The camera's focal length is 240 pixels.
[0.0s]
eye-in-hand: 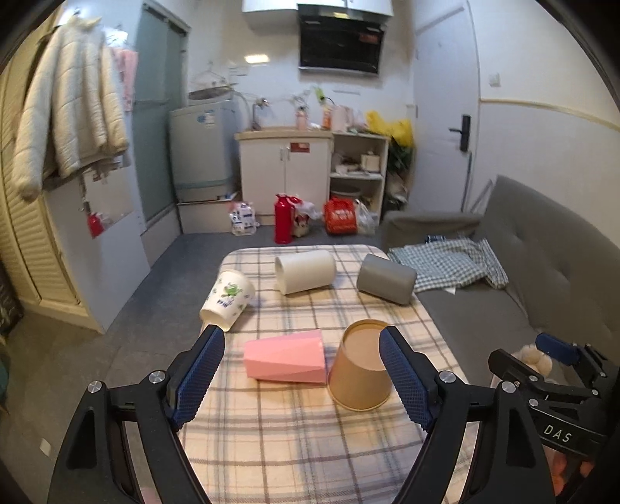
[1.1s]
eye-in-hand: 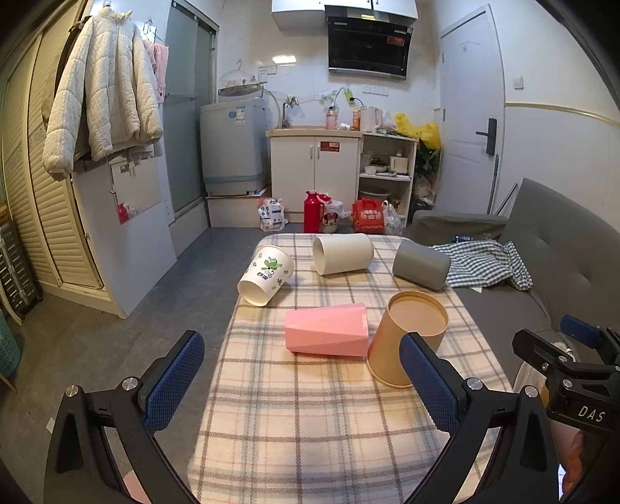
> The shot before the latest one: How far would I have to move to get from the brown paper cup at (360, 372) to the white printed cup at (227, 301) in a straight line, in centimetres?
22 cm.
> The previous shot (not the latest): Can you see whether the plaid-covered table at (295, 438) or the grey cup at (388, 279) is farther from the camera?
The grey cup.
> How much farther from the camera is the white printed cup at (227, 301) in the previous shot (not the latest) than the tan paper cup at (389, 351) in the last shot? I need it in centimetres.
11 cm.
